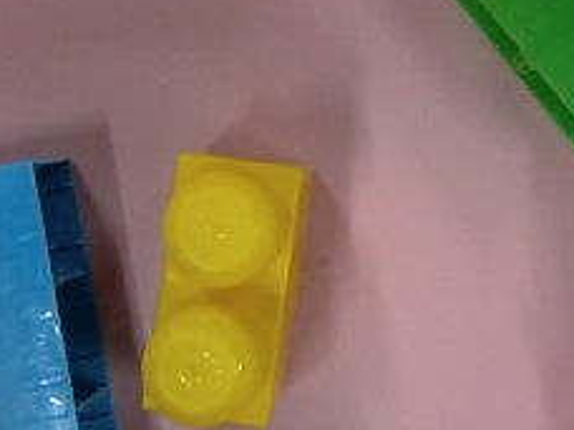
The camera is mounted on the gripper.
- Confirm or deny: the yellow block is wider than 2 cm.
1. No
2. Yes
- 2. Yes
- how long the yellow block in real life
1. 3.3 cm
2. 6.3 cm
3. 12.0 cm
- 2. 6.3 cm
